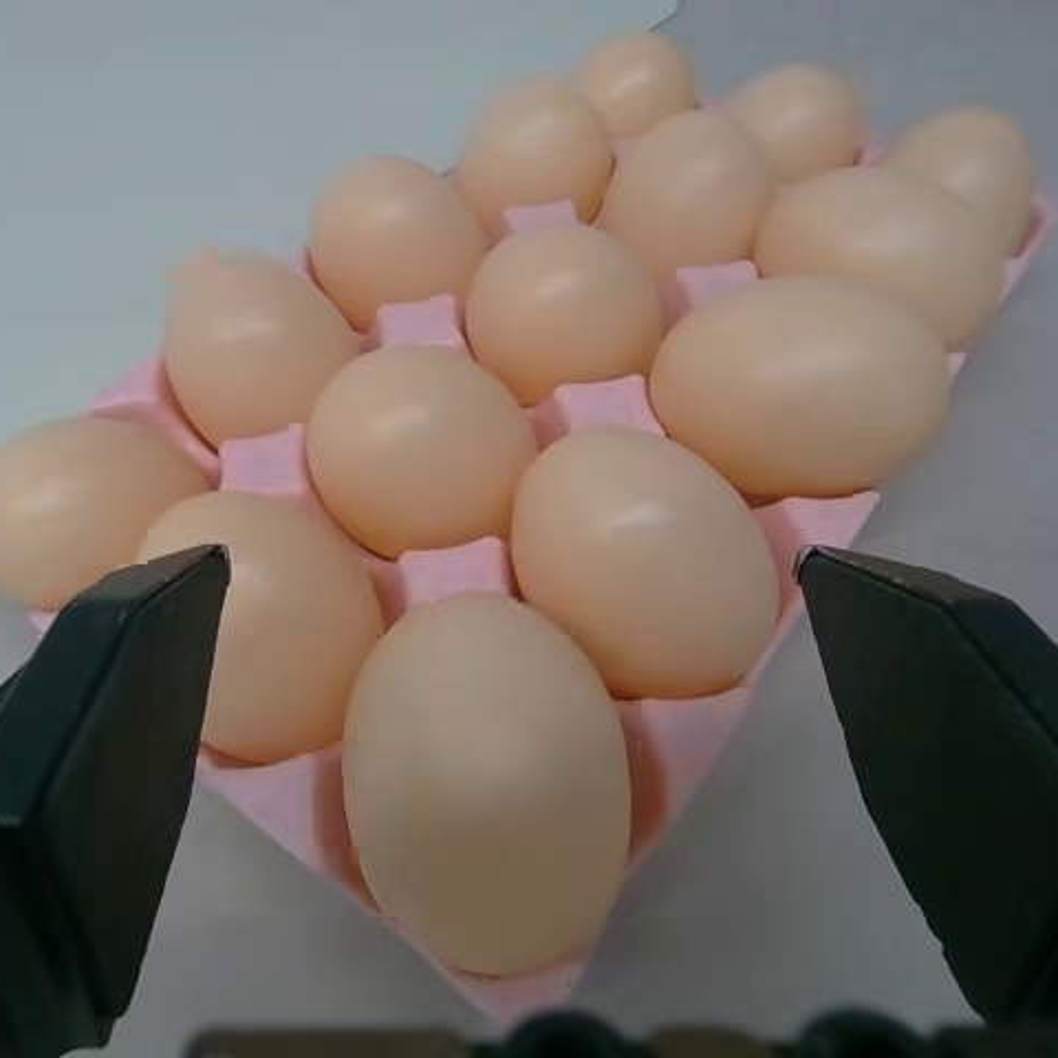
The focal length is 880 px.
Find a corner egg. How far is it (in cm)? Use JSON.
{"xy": [805, 386], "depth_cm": 14.3}
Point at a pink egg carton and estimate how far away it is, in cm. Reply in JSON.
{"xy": [289, 799], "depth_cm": 12.4}
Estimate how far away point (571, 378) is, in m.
0.167
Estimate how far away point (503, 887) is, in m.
0.106
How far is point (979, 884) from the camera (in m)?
0.071
